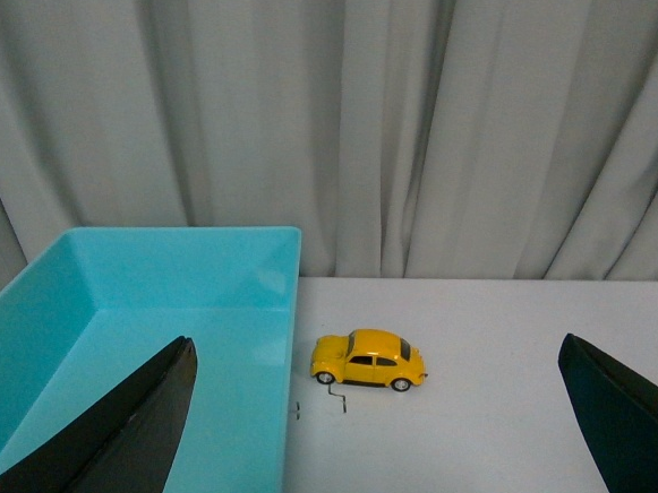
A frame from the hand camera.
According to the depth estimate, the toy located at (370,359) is 39 cm from the camera.
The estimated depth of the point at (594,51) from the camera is 41 cm.
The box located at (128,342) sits 46 cm from the camera.
